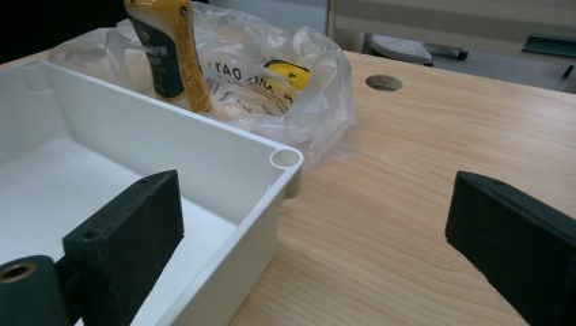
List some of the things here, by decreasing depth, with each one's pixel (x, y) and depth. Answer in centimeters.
1. clear plastic bag: [294, 88], 33.6 cm
2. white plastic bin: [71, 141], 31.0 cm
3. yellow bottle: [165, 27], 27.6 cm

